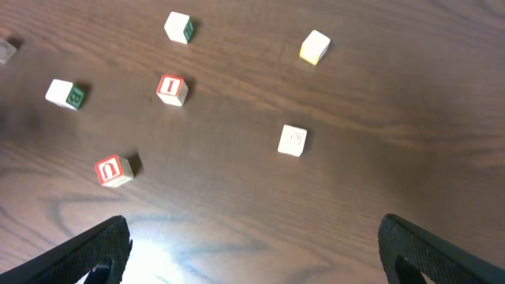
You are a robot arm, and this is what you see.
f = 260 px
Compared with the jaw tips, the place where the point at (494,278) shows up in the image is lower.
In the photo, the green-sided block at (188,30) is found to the left of the gripper.
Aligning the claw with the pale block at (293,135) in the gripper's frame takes 5.5 centimetres right and 5.9 centimetres down.
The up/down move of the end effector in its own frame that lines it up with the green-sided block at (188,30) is 6.3 centimetres up.
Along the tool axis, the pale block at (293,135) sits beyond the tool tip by 23.0 centimetres.
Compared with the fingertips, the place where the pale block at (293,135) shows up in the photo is higher.
